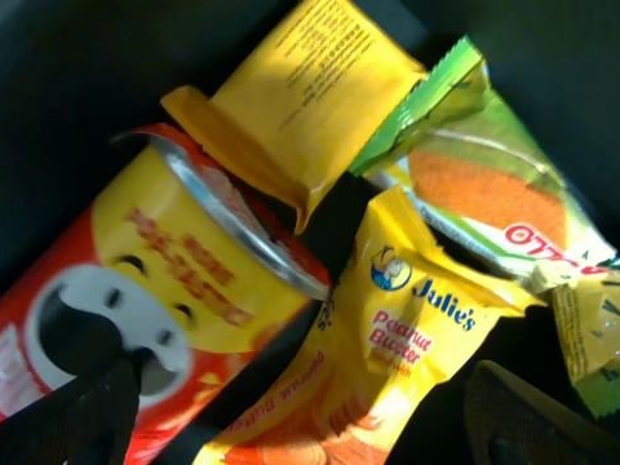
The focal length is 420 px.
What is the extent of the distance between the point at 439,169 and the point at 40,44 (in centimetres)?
10.9

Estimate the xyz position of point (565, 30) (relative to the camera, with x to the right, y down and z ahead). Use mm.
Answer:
(63, -50, 105)

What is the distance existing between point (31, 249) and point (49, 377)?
0.062 m

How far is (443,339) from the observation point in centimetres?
12.7

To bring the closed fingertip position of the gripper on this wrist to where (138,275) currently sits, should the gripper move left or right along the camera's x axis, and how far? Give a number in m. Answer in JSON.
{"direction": "left", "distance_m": 0.035}

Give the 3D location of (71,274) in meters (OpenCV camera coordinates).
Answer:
(-0.056, 0.010, 0.097)

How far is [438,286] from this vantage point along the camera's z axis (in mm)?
129

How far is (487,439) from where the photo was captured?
8.6cm

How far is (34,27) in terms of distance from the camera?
8.2 cm

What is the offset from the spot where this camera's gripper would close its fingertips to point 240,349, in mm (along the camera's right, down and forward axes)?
(-13, -5, 6)

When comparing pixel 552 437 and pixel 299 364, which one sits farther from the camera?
pixel 299 364

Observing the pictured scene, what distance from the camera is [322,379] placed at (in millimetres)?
142

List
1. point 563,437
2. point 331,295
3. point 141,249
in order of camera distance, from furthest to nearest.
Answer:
point 331,295 > point 141,249 > point 563,437

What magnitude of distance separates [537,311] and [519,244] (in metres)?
0.047

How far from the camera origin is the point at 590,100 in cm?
11.7

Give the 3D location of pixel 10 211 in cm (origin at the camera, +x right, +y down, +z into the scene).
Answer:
(-8.4, -0.6, 11.5)

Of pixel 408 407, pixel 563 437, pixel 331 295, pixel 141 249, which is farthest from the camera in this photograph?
pixel 331 295

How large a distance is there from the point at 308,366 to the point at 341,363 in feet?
0.061

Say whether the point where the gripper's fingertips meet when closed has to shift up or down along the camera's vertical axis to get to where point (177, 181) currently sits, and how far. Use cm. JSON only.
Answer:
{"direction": "up", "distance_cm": 4.5}

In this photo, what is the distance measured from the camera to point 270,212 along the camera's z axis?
0.139 meters

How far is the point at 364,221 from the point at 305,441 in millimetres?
71

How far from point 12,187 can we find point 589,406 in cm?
18.0

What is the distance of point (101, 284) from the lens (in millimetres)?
94

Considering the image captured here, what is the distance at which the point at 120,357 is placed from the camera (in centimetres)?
9.2

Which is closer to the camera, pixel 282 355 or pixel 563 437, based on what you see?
pixel 563 437

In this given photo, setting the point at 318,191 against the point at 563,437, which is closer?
the point at 563,437

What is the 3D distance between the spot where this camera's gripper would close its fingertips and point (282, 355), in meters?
0.069
